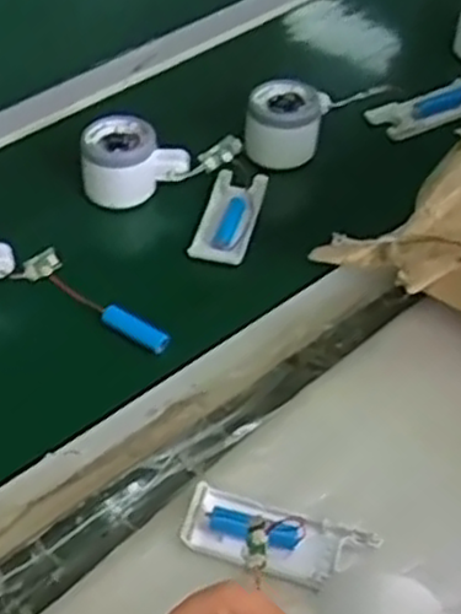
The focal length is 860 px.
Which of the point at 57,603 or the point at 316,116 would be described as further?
the point at 316,116

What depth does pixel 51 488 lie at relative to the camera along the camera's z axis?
50.1 cm

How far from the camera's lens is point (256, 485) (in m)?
0.515

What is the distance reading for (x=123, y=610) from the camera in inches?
17.79

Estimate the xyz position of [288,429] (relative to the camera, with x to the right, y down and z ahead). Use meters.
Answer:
(0.034, 0.076, 0.535)

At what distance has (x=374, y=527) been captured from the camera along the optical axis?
493 millimetres

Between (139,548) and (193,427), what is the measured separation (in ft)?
0.296

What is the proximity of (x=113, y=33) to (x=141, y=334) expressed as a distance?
1228 mm

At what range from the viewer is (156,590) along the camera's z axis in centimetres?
46.0

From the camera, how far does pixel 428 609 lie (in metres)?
0.425

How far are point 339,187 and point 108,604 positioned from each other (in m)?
0.409

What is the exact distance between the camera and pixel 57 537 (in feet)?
1.591

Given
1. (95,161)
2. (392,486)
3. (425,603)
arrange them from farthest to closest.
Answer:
(95,161), (392,486), (425,603)

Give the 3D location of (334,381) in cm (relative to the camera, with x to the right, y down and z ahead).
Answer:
(6.4, 4.8, 55.7)

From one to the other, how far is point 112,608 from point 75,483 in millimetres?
81

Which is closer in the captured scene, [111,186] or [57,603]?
[57,603]

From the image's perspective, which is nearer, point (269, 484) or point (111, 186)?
point (269, 484)

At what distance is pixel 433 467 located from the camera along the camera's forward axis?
1.683 feet

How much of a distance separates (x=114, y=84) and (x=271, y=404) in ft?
1.423

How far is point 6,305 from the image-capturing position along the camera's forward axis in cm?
65.3

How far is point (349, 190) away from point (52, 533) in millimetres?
386

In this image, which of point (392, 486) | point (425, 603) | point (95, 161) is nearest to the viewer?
point (425, 603)

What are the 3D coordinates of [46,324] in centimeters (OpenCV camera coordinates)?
(-14.2, 1.4, 65.3)
